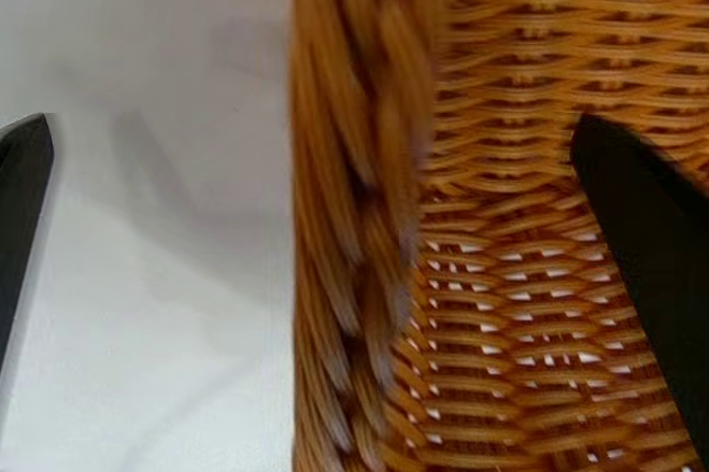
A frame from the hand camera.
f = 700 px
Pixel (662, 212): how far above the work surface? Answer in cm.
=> 8.7
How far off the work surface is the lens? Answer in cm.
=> 15.0
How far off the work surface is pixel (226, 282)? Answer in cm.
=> 0.0
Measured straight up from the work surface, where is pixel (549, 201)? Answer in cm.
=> 1.6
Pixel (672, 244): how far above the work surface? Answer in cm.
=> 9.1
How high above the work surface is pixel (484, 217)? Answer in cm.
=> 1.7
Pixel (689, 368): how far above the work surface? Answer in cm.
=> 10.3
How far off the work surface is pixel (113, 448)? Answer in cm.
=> 0.0
